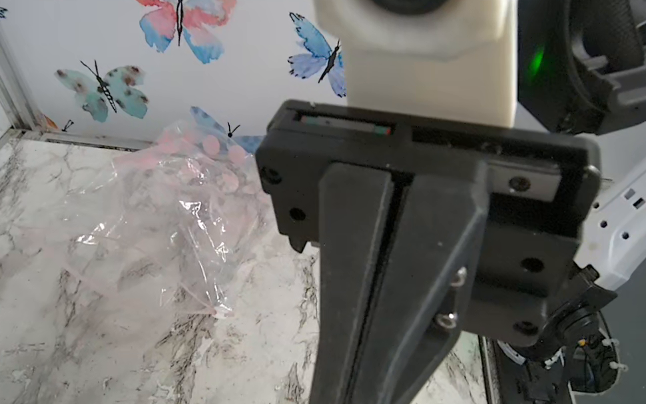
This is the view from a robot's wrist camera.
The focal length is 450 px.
Q1. How far is point (377, 274) to point (397, 398)? Use centimetres. Digits only.
A1. 3.1

Q2. Work out how far point (377, 274) is from the camera's viewpoint. Use centimetres. Digits only.
A2. 11.9

Q3. Give me the depth of point (24, 157). Use centimetres. Digits only.
A3. 66.2

Q4. From the camera's point of view, is point (103, 301) or point (397, 398) farther away?
A4. point (103, 301)

Q5. Distance of point (320, 363) relative to point (589, 280)? Use centimetres. Digits only.
A5. 36.8

Q6. Estimate the distance between the camera and point (320, 363). Use centimetres. Digits only.
A6. 10.7

